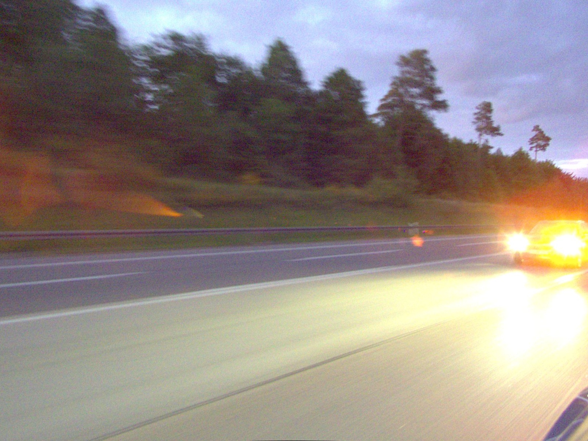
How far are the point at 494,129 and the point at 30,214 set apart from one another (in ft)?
277

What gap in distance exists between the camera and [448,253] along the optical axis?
15.4 meters

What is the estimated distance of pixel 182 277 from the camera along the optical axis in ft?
29.0

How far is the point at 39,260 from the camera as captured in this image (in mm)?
12340

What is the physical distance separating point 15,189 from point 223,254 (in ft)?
38.3

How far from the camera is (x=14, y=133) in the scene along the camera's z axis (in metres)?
24.5

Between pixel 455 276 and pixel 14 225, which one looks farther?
pixel 14 225

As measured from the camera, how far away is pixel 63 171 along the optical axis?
2153 cm

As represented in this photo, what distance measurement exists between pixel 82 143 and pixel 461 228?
34.3 metres

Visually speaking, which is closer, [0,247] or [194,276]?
[194,276]

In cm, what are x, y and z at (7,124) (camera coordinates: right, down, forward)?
(-1916, -620, 2441)

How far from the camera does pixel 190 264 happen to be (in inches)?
449

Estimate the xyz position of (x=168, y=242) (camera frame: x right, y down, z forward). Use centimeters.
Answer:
(-596, 101, 1733)

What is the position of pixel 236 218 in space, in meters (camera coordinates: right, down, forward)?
(-3.73, -0.11, 23.82)

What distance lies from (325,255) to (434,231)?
20.1 meters

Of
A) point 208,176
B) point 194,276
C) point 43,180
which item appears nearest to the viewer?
point 194,276

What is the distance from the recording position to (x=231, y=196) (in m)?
24.8

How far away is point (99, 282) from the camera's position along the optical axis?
26.5 ft

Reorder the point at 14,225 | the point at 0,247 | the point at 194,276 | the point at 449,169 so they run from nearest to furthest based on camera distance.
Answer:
the point at 194,276 < the point at 0,247 < the point at 14,225 < the point at 449,169

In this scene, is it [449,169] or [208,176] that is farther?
[449,169]

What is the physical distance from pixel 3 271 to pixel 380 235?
21.8 m

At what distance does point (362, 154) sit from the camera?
47392 mm

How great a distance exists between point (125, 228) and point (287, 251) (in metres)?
9.17
